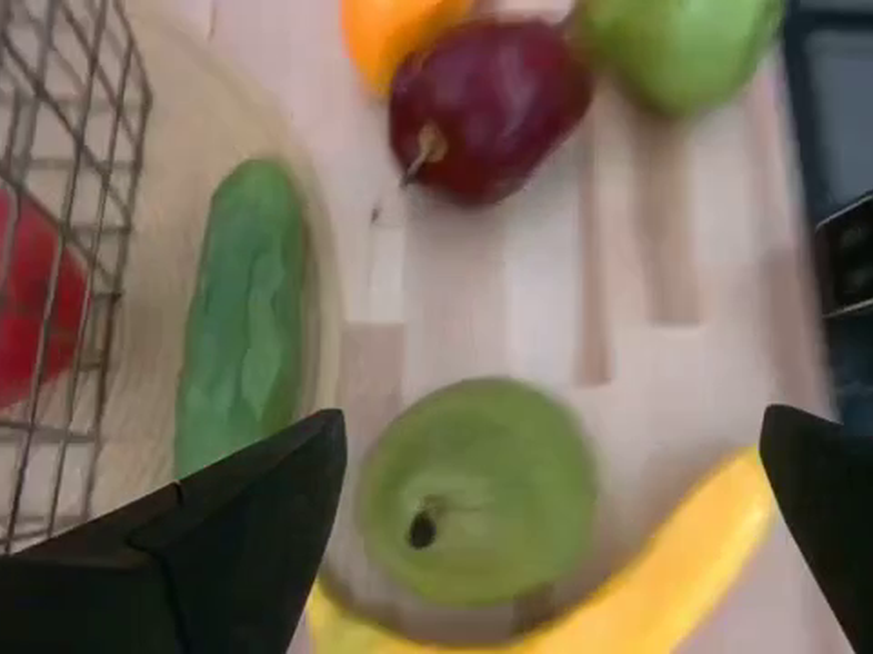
Prompt: As the image shows it, is the round green fruit near (479, 491) left or right of the banana near (642, 582)?
Response: Left

Prompt: Does a 100mm forward stroke of the gripper leave the fingertips short of the round green fruit near (479, 491)? Write 1 for yes and 0 for no.
Response: 0

